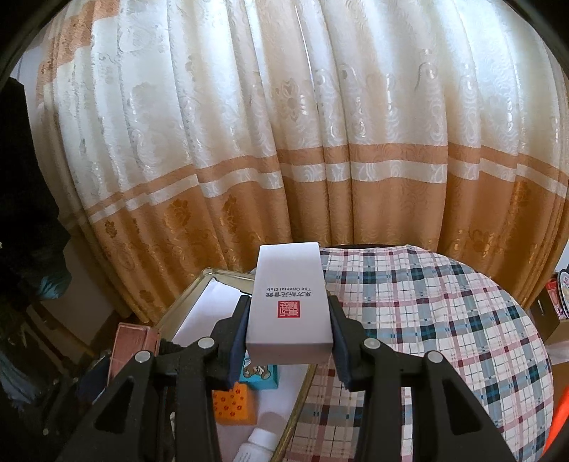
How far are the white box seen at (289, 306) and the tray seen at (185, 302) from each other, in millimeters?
I'd say 238 mm.
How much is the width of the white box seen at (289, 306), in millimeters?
Looks like 39 mm.
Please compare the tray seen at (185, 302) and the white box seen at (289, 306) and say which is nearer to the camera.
It's the white box.
